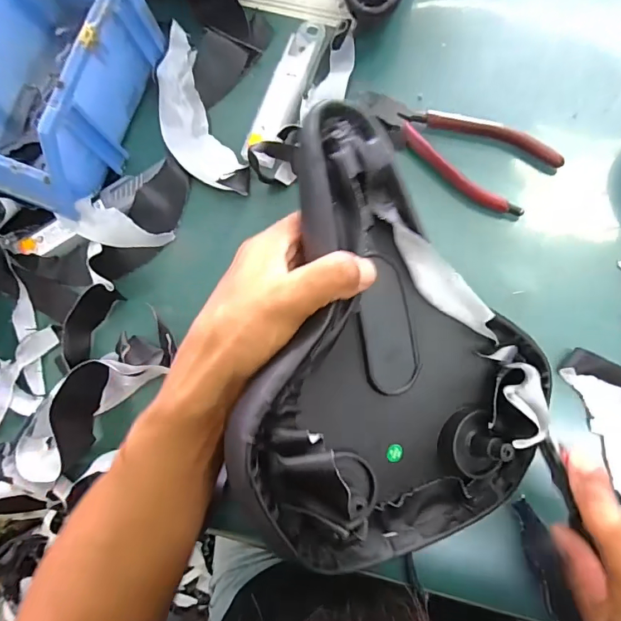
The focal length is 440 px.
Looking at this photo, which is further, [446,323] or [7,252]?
[7,252]

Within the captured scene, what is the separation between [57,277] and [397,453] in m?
0.296

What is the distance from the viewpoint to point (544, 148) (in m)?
0.321

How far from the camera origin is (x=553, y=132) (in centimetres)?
33.2

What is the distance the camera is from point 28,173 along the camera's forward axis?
0.335m

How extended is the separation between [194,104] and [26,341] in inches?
8.96

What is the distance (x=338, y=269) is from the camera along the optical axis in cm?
20.2

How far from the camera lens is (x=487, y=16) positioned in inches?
14.14

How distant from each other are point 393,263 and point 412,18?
0.243m

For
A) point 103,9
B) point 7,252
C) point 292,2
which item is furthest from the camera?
point 292,2

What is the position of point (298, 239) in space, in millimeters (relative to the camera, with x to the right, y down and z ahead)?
(-6, -39, 249)

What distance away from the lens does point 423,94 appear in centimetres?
35.3

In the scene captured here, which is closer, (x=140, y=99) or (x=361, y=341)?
(x=361, y=341)

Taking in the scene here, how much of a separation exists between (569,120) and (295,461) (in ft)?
1.053

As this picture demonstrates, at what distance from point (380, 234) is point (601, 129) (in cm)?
21.3

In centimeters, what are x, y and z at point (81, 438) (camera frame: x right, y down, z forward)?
(-16.5, 9.4, 31.8)

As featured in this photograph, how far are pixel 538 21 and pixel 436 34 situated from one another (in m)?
0.077

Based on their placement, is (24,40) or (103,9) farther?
(24,40)

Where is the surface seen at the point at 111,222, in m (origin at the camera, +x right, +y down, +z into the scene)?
(-0.153, -0.066, 0.351)

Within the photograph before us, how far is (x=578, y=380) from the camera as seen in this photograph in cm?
29.4

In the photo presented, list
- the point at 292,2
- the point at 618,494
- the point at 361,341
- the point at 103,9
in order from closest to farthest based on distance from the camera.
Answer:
the point at 361,341 < the point at 618,494 < the point at 103,9 < the point at 292,2

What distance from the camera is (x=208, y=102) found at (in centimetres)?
37.1

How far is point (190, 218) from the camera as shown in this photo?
0.356m
